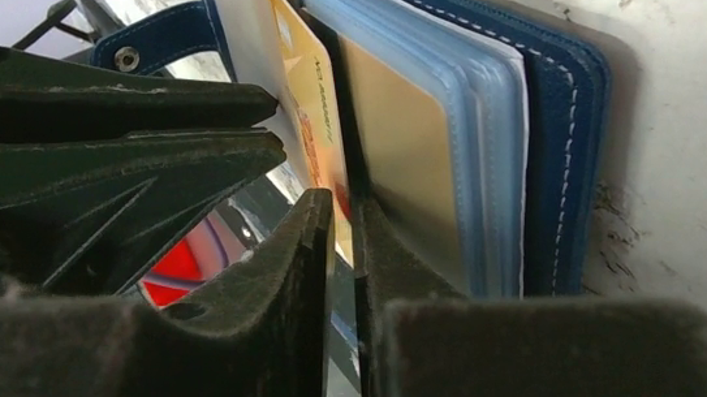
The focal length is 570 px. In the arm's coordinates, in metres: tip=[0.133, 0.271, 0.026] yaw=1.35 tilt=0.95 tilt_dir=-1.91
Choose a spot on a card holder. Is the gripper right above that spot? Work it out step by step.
Card holder: pixel (564, 61)
Going straight down, the gripper lands at: (343, 200)
Error right in the image ≈ 0.046 m
Error up in the image ≈ 0.071 m
Image right, in the arm's axes = (cos(yaw), sin(yaw)) = (cos(1.35), sin(1.35)) = (0.219, 0.976)
Image up, in the arm's axes = (-sin(yaw), cos(yaw)) = (-0.976, 0.219)
Move = error right · image right + error up · image up = 0.046 · (0.219, 0.976) + 0.071 · (-0.976, 0.219) = (-0.059, 0.060) m
Goal = tip + move = (0.133, 0.271) + (-0.059, 0.060) = (0.074, 0.331) m
Distance to move = √((-0.059)² + 0.060²) = 0.084 m
Lined up (within 0.02 m)? 0.084 ≥ 0.02, so no
